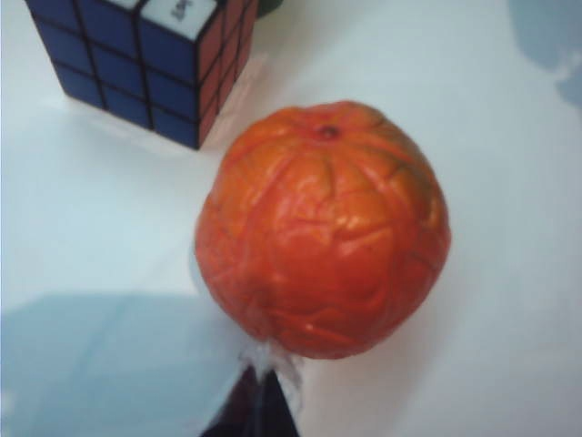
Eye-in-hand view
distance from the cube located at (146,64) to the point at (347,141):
77 millimeters
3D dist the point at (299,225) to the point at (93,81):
108 millimeters
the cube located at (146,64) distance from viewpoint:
133 millimeters
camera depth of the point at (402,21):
224 millimeters
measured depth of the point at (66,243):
143 millimeters
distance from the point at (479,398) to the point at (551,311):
53 millimeters
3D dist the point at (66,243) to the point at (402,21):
195 millimeters
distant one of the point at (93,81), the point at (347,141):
the point at (93,81)
